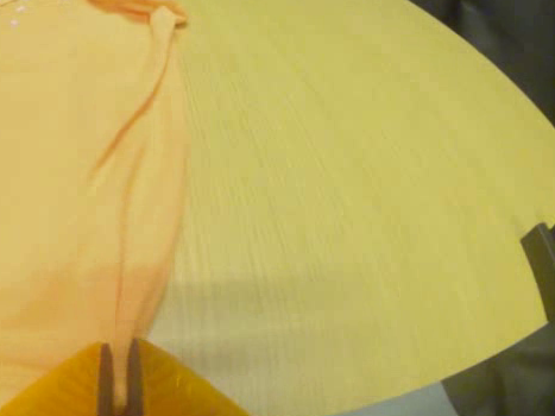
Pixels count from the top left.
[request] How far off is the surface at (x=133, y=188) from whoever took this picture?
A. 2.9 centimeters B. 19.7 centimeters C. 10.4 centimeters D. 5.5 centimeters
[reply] B
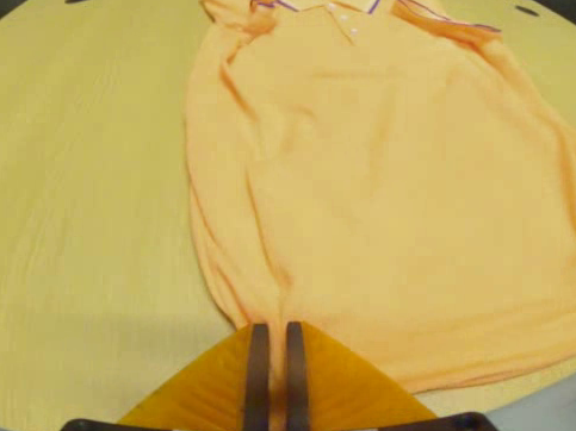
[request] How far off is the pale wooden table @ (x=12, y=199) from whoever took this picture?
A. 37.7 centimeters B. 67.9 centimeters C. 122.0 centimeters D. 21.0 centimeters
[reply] D
